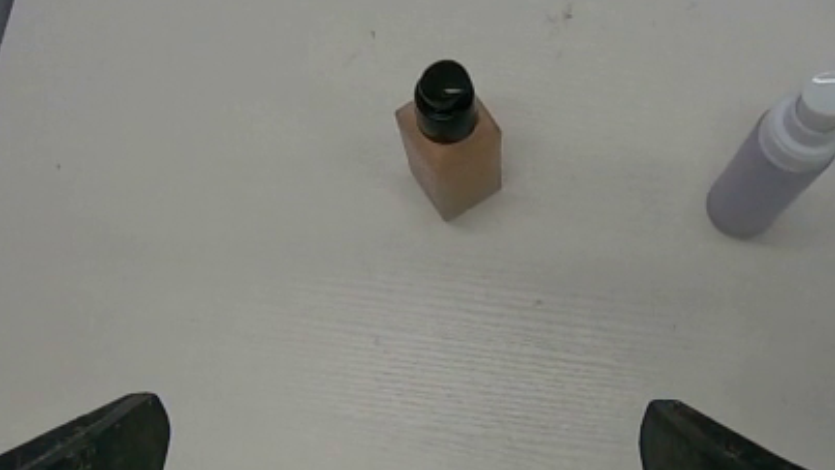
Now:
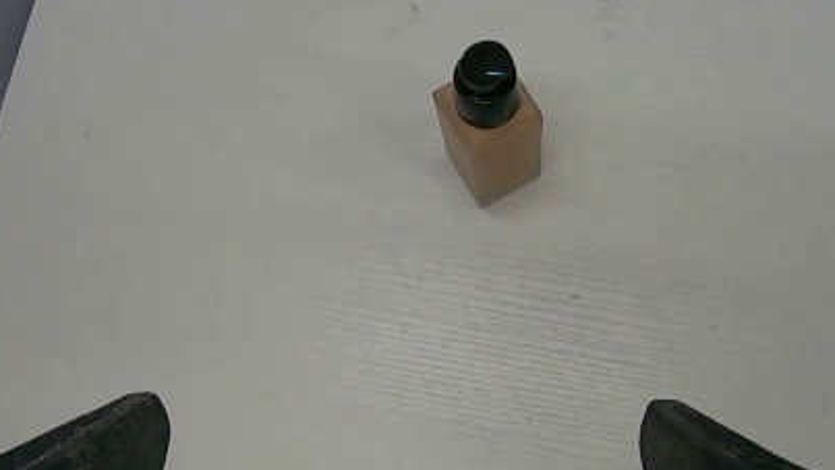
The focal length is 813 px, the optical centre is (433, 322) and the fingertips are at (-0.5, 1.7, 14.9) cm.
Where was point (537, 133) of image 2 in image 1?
[496, 147]
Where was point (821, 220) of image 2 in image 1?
[767, 223]
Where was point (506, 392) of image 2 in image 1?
[478, 397]
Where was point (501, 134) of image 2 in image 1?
[462, 148]
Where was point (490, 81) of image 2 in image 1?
[449, 98]
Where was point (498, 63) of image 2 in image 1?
[456, 80]
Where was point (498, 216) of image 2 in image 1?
[462, 228]
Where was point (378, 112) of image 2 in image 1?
[342, 133]
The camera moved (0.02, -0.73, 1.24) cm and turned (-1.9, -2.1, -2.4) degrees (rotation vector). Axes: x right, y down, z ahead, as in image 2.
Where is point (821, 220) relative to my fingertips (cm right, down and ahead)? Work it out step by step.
Match in image 1: (767, 223)
Lens distortion: small
Without the rotation = (767, 223) rotated by (1.9, 2.1, 2.4) degrees = (808, 209)
Parallax in x = 808 - 821 = -13 px
Pixels from centre = 808 - 433 = 375 px
Depth = (focal length * move right - pixels from centre * move ahead) / parallax = (813 * 0.02 - 375 * 1.24) / (-13) = (16.26 - 465) / (-13) = -448.74 / (-13) = 34.5 cm
Right of the camera ~ 16.6 cm
Down from the camera ~ -4.4 cm
From the fingertips = (right, down, depth) - fingertips = (16.6, -4.4, 34.5) - (-0.5, 1.7, 14.9) = (17.1, -6.1, 19.6) cm
Is that point where the fingertips would close? no
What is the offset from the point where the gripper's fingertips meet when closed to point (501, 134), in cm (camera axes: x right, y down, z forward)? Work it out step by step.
Match in image 1: (462, 148)
Lens distortion: small, but the point shifts too little to triangulate reliably
Depth by eye ~ 29.2 cm
Right of the camera = (x - centre x) * depth / focal length = (501 - 433) * 29.2 / 813 = 2.4 cm
Down from the camera = (y - centre y) * depth / focal length = (134 - 322) * 29.2 / 813 = -6.8 cm
From the fingertips = (right, down, depth) - fingertips = (2.4, -6.8, 29.2) - (-0.5, 1.7, 14.9) = (2.9, -8.5, 14.3) cm
Is that point where the fingertips would close? no
